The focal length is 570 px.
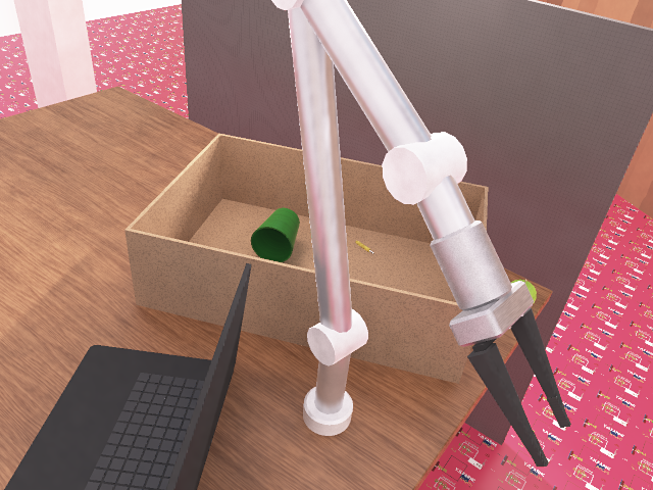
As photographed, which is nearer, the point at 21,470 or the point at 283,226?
the point at 21,470

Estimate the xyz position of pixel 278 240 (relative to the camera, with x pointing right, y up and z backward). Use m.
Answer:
(-0.105, 0.010, -1.230)

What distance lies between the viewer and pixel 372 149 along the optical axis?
1.695m

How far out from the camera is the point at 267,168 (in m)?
1.288

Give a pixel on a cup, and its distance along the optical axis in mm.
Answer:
(274, 240), 1228 mm

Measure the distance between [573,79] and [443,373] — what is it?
0.749m

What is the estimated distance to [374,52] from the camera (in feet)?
1.852

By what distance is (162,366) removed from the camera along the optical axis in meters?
0.932

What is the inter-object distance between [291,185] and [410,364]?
0.522m

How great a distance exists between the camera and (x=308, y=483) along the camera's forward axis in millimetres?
802

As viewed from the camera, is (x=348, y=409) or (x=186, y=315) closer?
(x=348, y=409)

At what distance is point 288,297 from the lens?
37.53 inches

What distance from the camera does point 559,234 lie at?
4.731 feet

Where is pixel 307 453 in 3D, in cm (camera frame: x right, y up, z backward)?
(-2.8, -30.8, -83.9)

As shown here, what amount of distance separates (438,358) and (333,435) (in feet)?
0.722

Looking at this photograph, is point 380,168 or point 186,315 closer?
point 186,315

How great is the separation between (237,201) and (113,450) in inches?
27.03

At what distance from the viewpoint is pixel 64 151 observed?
1488mm
